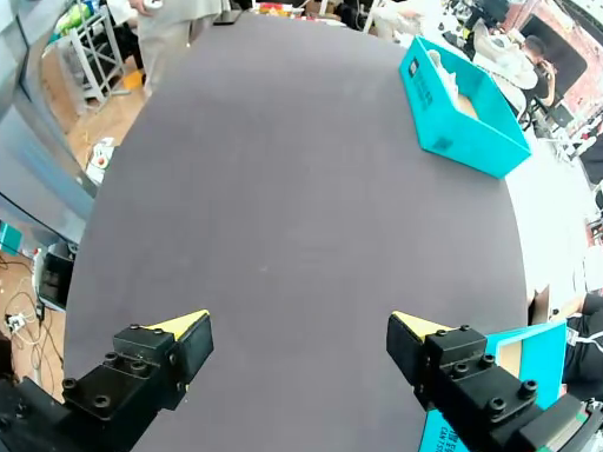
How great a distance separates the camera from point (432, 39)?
8.692ft

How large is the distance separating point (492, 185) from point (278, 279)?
0.60 metres

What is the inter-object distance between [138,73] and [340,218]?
217.6 centimetres

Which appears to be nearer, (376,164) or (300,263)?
(300,263)

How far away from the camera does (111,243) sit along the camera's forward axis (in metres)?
0.33

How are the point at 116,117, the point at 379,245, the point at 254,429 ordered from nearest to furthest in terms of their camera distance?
the point at 254,429
the point at 379,245
the point at 116,117

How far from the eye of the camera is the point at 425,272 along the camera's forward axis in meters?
0.39

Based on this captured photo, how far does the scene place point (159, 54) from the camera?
658 mm

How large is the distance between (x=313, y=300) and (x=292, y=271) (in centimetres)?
5.3

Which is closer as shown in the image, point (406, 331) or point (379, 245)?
point (406, 331)

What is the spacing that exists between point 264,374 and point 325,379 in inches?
3.47

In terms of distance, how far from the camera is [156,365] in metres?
0.06

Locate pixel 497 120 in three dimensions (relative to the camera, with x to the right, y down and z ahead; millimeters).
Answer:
(590, -317, 521)

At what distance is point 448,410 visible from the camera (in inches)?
1.94

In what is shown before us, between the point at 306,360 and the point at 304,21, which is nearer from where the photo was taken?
the point at 306,360

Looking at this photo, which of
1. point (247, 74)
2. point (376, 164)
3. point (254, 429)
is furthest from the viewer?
point (247, 74)

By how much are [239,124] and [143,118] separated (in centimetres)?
22.9

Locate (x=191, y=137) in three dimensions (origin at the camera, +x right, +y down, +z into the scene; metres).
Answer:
(-0.211, -0.170, 0.421)

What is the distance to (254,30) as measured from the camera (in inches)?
24.10

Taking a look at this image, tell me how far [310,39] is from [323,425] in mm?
952

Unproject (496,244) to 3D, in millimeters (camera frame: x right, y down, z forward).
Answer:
(453, 42, 445)

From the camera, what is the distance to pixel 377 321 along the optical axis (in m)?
0.35

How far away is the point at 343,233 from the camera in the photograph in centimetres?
39.4
